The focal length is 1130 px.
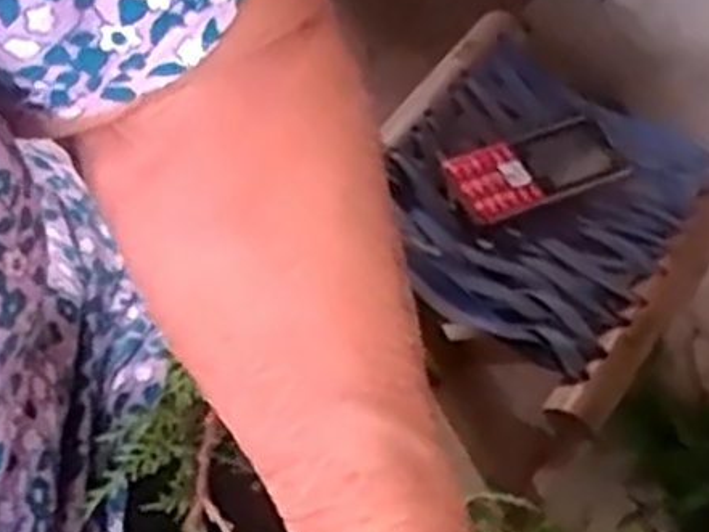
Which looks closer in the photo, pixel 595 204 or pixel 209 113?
pixel 209 113

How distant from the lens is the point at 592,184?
2.467 feet

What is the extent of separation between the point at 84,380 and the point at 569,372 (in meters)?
0.36

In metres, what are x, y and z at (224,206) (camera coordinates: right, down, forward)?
(-0.033, -0.015, 0.290)

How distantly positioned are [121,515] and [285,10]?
0.17m

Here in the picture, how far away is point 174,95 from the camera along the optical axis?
309 millimetres

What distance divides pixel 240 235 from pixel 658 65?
36.63 inches

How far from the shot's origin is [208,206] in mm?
291

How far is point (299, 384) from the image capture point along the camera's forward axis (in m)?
0.27

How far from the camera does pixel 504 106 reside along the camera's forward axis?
78.0cm

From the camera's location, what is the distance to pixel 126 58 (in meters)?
0.28

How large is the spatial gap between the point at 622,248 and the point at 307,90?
44.8cm

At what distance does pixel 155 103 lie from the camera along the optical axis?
0.31m

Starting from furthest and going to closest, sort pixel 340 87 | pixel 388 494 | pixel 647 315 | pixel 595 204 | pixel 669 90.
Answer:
pixel 669 90
pixel 595 204
pixel 647 315
pixel 340 87
pixel 388 494

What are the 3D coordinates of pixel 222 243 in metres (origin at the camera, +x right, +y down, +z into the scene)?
(-0.034, -0.006, 0.288)

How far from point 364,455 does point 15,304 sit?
0.323 ft

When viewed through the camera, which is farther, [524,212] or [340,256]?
[524,212]

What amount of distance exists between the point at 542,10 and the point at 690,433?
0.52m

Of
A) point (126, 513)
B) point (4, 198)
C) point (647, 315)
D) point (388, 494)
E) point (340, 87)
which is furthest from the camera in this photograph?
point (647, 315)

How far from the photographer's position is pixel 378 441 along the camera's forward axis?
10.05 inches

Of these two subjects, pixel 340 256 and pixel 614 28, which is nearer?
pixel 340 256

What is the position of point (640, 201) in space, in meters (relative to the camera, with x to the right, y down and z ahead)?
(0.190, -0.043, 0.751)

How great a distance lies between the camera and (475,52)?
2.596 ft
